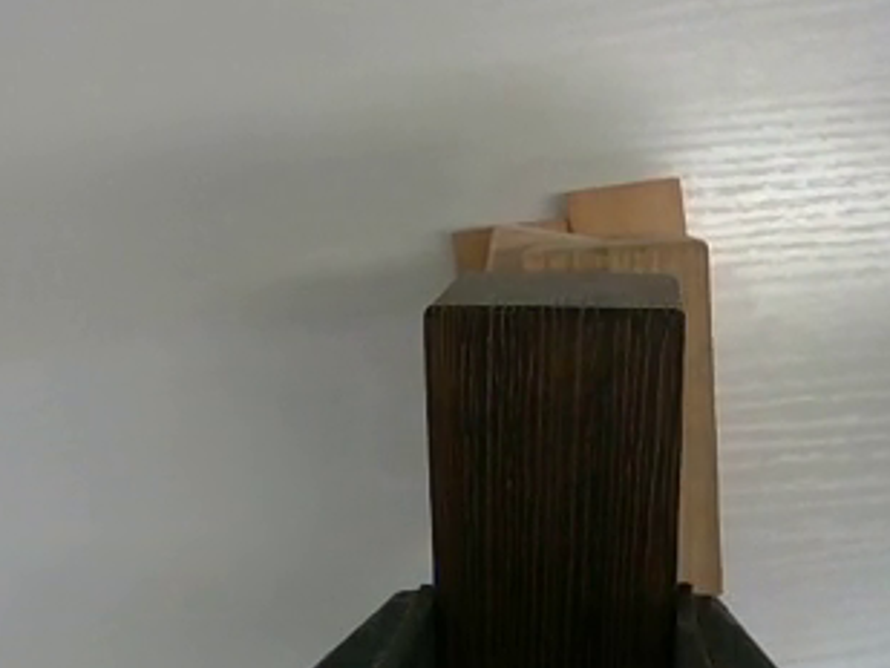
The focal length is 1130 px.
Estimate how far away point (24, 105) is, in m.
0.242
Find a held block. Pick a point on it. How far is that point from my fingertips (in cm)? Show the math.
Where the fingertips would meet: pixel (555, 617), depth ≈ 14.9 cm
Held block: pixel (557, 519), depth ≈ 13.6 cm
Ahead = object depth - fingertip depth = 13.6 - 14.9 = -1.3 cm
Right of the fingertips ≈ 0.1 cm
Down from the fingertips ≈ -1.3 cm
Distance = √(ahead² + right² + down²) = √((-1.3)² + 0.1² + (-1.3)²) = 1.8 cm
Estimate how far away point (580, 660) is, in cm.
14.1
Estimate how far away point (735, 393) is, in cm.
25.7
